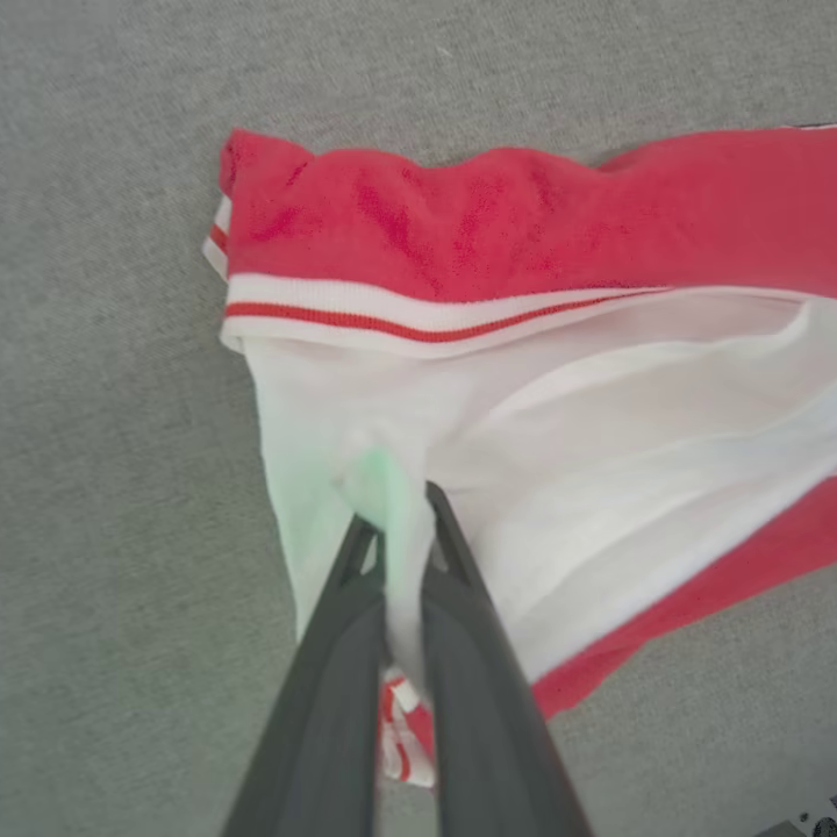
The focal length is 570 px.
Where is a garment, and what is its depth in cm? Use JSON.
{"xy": [732, 350], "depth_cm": 15.6}
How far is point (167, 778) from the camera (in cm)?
16.5
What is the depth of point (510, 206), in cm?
15.3
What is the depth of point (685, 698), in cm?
18.7
